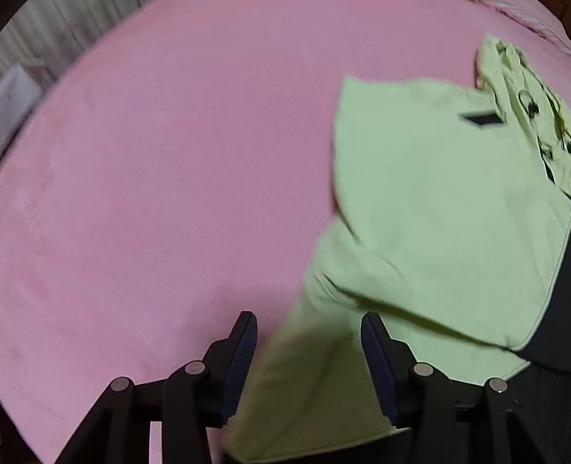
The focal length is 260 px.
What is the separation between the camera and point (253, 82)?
26.5 cm

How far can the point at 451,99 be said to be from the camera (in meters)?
0.23

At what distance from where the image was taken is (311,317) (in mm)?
160

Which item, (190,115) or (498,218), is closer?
(498,218)

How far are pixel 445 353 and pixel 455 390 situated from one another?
107 millimetres

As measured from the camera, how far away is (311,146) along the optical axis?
222 millimetres

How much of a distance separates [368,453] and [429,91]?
35.1 cm

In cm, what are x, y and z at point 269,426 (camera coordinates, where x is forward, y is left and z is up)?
(13.4, 1.3, -12.4)

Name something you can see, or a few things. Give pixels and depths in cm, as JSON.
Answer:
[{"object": "hem", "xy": [308, 390], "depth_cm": 14.2}]

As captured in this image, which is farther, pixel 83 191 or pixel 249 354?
pixel 83 191

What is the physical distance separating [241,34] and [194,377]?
17.06 inches

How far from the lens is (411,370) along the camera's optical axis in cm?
6.8

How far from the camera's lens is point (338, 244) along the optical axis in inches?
6.79

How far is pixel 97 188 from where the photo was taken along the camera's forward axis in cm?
23.0

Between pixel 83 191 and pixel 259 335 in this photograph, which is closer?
pixel 259 335

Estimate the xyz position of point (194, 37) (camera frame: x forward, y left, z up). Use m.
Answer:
(0.332, 0.158, 0.329)

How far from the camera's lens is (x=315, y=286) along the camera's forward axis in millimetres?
168
